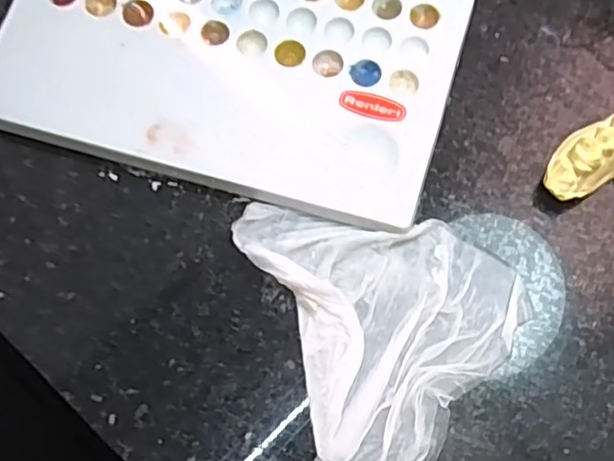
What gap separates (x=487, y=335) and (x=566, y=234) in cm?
4.6

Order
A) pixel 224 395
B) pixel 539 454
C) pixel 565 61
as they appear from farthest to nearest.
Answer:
pixel 565 61, pixel 224 395, pixel 539 454

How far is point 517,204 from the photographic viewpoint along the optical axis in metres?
0.21

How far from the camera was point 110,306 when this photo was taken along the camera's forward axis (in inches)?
8.68

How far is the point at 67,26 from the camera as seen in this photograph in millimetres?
242

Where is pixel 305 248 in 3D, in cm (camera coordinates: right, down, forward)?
(0.1, 0.7, 21.3)

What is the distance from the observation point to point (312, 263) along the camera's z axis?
0.21m

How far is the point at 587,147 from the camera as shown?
0.20 metres

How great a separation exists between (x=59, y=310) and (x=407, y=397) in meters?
0.12

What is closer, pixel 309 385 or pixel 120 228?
pixel 309 385

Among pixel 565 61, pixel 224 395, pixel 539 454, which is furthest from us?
pixel 565 61

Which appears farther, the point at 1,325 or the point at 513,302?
the point at 1,325

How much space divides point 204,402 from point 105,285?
0.174ft

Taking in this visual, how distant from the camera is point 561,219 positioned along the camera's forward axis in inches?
8.21

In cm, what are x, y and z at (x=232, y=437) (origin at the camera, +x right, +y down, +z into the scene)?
(-2.3, 6.7, 20.0)

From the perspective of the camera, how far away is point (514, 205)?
21.3cm

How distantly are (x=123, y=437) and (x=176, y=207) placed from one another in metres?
0.08

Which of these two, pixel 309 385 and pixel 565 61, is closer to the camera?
pixel 309 385

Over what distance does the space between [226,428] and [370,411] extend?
0.153 ft

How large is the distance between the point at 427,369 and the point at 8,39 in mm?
180

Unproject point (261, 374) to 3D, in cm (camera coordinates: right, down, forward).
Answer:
(-1.4, 4.8, 20.5)

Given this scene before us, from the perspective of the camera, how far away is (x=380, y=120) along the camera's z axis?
0.715ft

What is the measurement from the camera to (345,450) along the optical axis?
193 mm
